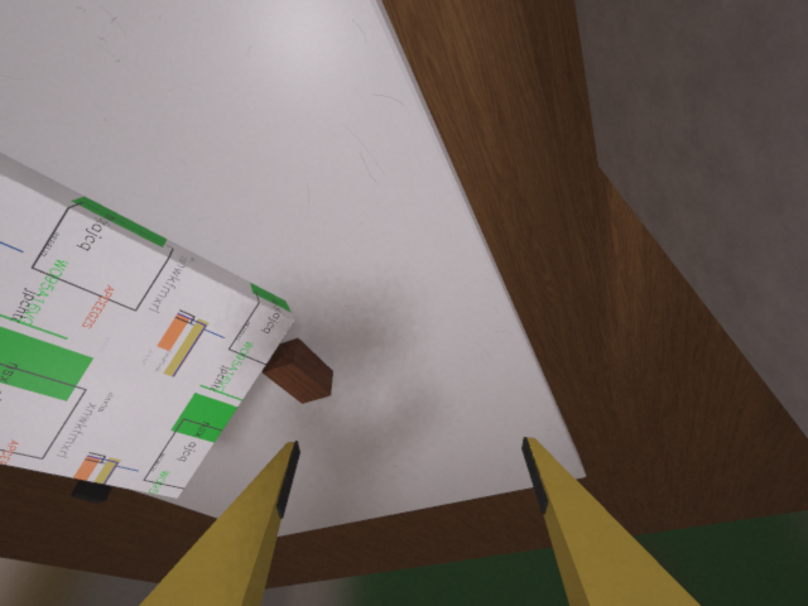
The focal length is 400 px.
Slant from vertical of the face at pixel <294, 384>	90°
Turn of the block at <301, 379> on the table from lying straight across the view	66°
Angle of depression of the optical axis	44°
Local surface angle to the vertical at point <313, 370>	1°
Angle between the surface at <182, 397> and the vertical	57°
